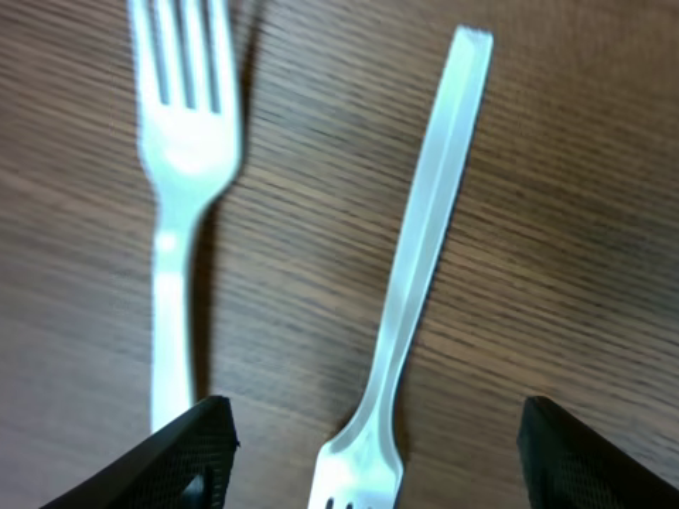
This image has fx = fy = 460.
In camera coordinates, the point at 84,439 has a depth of 16.4 centimetres.
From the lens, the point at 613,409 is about 12.3 centimetres away.
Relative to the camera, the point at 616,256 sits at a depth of 11.3 centimetres.
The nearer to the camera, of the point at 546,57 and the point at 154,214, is the point at 546,57.
